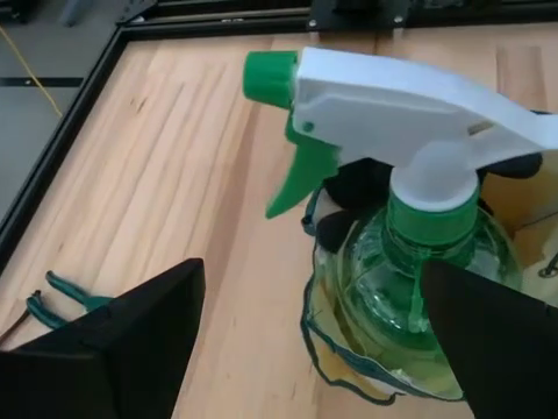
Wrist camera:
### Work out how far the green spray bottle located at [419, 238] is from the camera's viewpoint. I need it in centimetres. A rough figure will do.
Roughly 16 centimetres.

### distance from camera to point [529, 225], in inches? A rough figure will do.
I'd estimate 8 inches.

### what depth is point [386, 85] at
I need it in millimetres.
Roughly 113 millimetres from the viewpoint.

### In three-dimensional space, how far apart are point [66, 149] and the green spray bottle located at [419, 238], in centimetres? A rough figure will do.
Looks like 50 centimetres.

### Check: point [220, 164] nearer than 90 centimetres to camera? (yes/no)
yes

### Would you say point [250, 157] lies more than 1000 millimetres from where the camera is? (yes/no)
no

